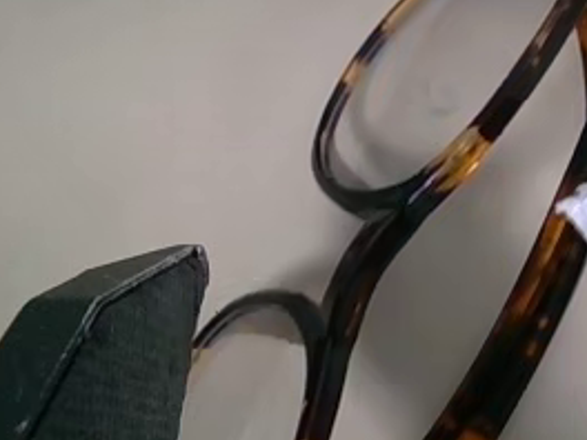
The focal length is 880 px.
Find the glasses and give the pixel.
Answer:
(452,116)

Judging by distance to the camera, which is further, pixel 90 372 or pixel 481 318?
pixel 481 318

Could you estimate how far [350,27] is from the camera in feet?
0.471

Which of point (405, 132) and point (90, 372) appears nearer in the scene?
point (90, 372)

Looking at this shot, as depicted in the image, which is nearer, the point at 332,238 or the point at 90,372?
the point at 90,372

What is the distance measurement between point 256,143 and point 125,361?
0.226 ft

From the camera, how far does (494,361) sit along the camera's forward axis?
0.373ft

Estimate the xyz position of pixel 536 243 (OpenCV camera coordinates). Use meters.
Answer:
(0.033, 0.003, 0.116)

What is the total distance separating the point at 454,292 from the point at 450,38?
4.0 cm

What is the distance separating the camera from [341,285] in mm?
125

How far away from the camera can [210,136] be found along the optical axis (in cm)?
14.9

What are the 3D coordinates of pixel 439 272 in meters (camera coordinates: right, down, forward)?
(0.021, 0.007, 0.123)

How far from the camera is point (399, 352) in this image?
0.400 feet

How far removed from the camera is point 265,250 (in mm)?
137

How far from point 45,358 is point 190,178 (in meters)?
0.079

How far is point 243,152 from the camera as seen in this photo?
145mm

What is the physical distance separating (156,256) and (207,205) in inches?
1.96

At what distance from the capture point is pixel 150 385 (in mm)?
87
